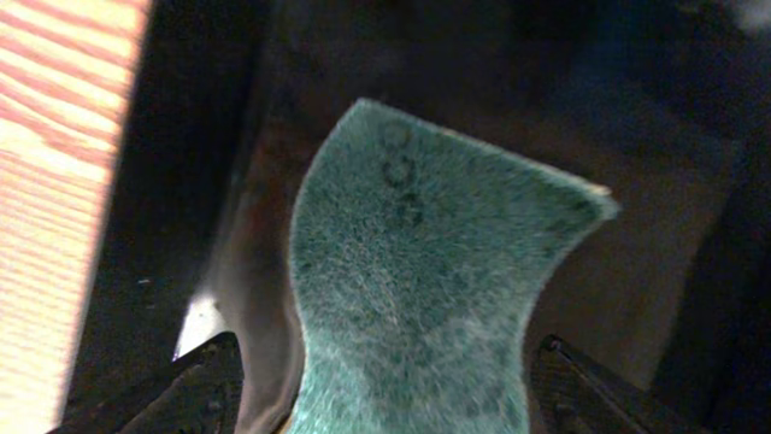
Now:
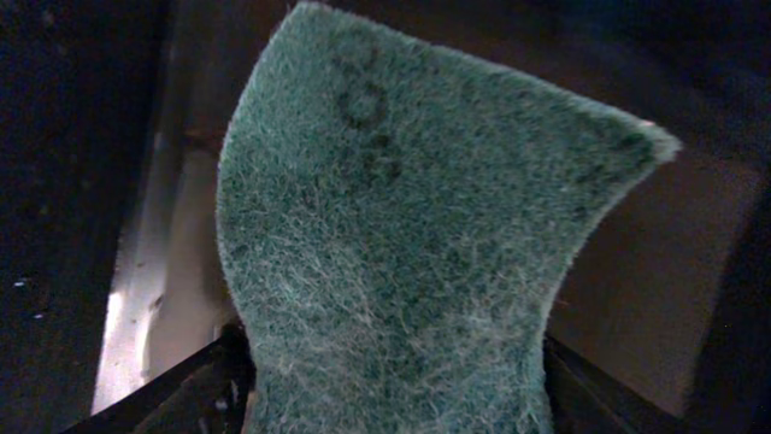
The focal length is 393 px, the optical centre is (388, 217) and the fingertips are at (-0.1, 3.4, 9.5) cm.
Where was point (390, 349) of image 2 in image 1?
[409, 342]
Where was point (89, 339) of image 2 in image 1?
[176, 325]
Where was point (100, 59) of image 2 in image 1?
[204, 120]
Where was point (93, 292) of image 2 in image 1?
[182, 292]
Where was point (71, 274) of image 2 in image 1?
[171, 278]
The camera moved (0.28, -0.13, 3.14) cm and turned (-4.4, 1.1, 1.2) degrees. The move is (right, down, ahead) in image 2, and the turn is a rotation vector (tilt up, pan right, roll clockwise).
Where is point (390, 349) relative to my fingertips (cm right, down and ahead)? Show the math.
Same point in image 1: (409, 342)
Lens distortion: small
Without the rotation = (409, 342) rotated by (4.4, -1.1, -1.2) degrees = (403, 309)
Disparity in y = 309 - 349 = -40 px
Pixels from centre = 309 - 217 = 92 px
Depth = (focal length * move down - pixels from centre * move ahead) / disparity = (393 * (-0.13) - 92 * 3.14) / (-40) = (-51.09 - 288.88) / (-40) = -339.97 / (-40) = 8.5 cm
Right of the camera = (x - centre x) * depth / focal length = (390 - 388) * 8.5 / 393 = 0.0 cm
Down from the camera = (y - centre y) * depth / focal length = (349 - 217) * 8.5 / 393 = 2.9 cm
From the fingertips = (right, down, depth) - fingertips = (0.0, 2.9, 8.5) - (-0.1, 3.4, 9.5) = (0.1, -0.5, -1.0) cm
Between the fingers? yes
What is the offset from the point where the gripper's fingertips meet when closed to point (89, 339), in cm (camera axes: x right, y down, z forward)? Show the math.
Same point in image 1: (176, 325)
Lens distortion: small
Without the rotation = (176, 325) rotated by (4.4, -1.1, -1.2) degrees = (172, 299)
Disparity in x = 172 - 89 = 83 px
Pixels from centre = 172 - 388 = -216 px
Depth = (focal length * move right - pixels from centre * move ahead) / disparity = (393 * 0.28 - (-216) * 3.14) / 83 = (110.04 - (-678.24)) / 83 = 788.28 / 83 = 9.5 cm
Right of the camera = (x - centre x) * depth / focal length = (89 - 388) * 9.5 / 393 = -7.2 cm
Down from the camera = (y - centre y) * depth / focal length = (339 - 217) * 9.5 / 393 = 2.9 cm
From the fingertips = (right, down, depth) - fingertips = (-7.2, 2.9, 9.5) - (-0.1, 3.4, 9.5) = (-7.1, -0.5, 0.0) cm
Between the fingers? no
